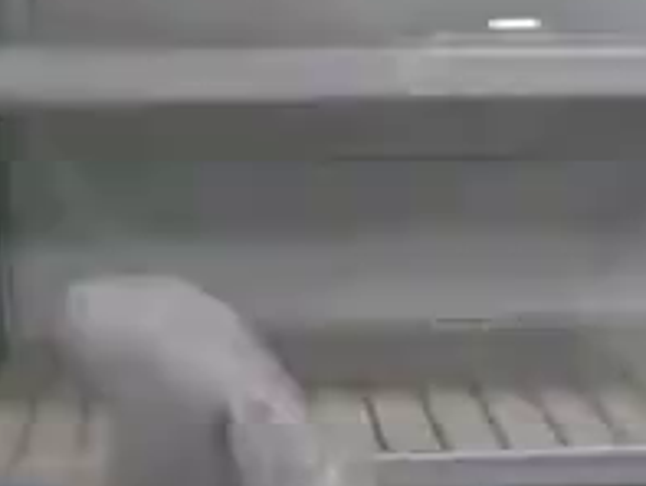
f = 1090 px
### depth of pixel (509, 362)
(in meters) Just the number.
1.26

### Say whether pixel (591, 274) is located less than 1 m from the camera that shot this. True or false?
False.

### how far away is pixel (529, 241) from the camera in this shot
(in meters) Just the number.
1.38

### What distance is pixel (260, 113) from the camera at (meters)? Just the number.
1.31

